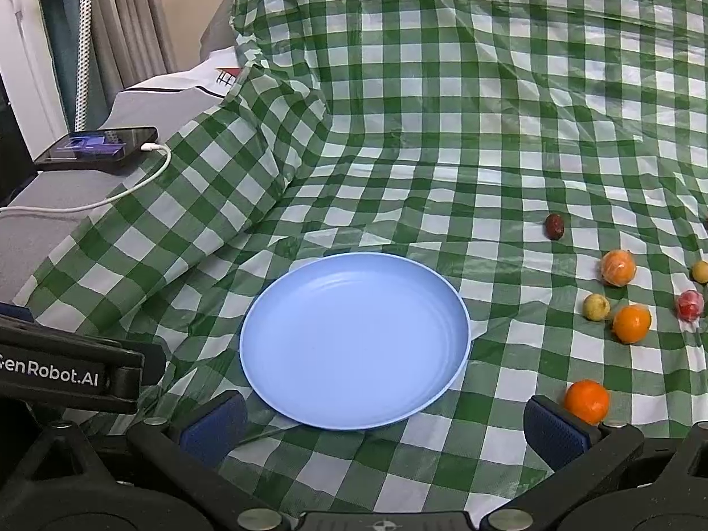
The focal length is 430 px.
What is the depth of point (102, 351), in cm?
12.0
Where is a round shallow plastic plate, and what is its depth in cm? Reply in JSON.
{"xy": [354, 339], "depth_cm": 37.9}
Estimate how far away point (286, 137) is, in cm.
59.2
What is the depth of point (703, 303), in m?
0.35
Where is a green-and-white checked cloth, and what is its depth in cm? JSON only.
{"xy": [503, 103], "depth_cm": 59.0}
